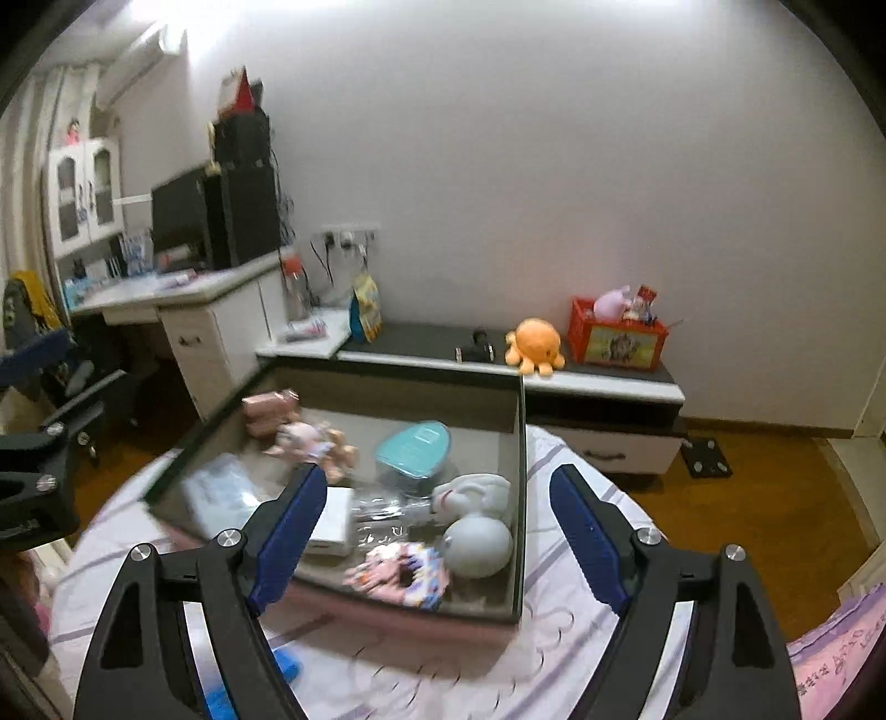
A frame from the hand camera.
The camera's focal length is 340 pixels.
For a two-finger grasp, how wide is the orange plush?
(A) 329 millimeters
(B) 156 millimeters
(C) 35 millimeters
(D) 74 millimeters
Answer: B
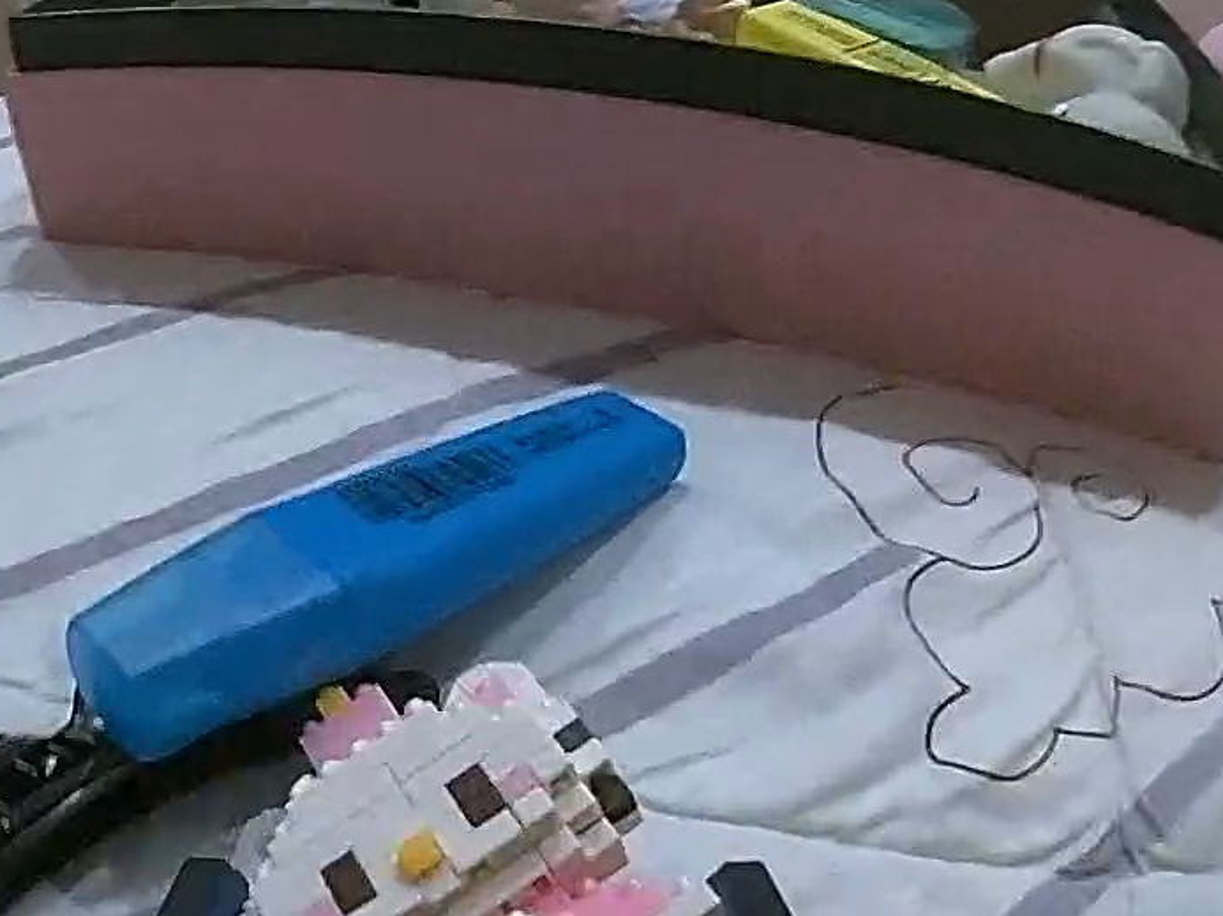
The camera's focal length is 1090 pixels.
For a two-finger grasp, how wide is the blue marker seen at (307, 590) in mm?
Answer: 23 millimeters
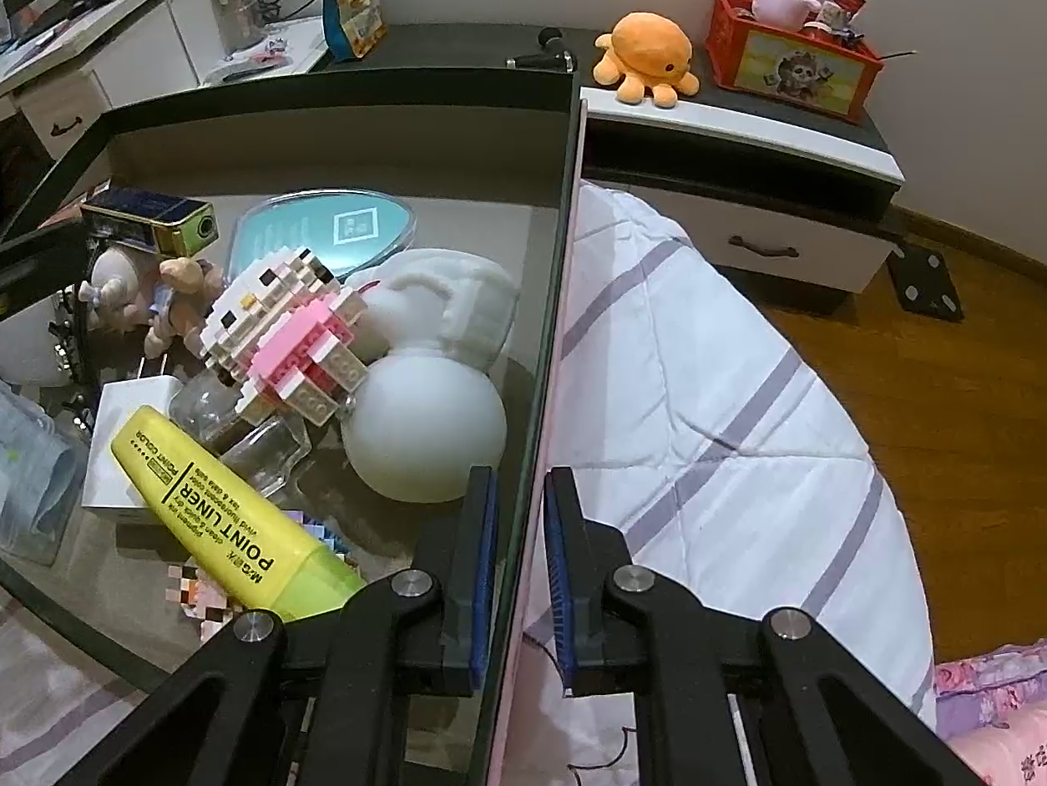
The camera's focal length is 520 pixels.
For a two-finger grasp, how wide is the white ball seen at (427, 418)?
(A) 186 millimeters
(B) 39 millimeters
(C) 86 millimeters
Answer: B
